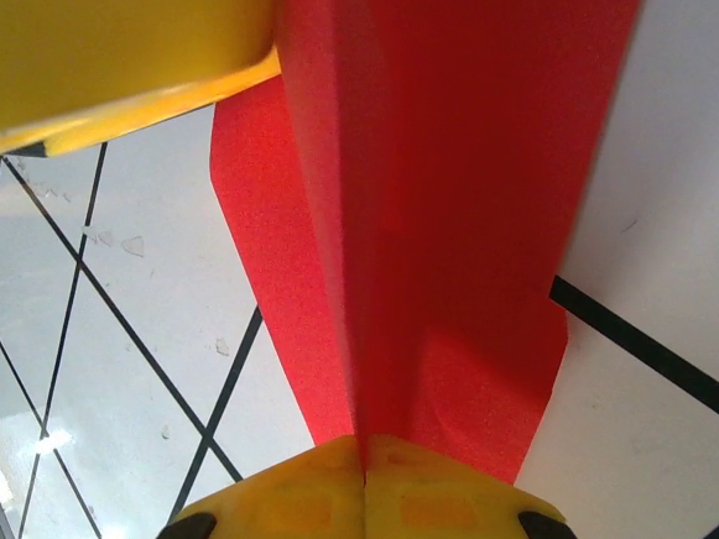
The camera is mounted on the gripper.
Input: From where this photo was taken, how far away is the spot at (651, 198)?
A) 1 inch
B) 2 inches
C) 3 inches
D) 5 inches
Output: C
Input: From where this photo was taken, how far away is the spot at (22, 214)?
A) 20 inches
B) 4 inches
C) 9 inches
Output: C
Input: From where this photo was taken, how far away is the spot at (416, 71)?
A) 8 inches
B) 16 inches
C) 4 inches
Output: C
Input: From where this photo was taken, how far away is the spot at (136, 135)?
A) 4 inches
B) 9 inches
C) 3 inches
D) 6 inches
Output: D
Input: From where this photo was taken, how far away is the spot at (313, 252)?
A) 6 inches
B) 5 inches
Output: B
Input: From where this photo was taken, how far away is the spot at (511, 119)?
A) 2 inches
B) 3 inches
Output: B
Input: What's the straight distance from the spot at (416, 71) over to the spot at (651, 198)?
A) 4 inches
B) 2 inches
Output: B
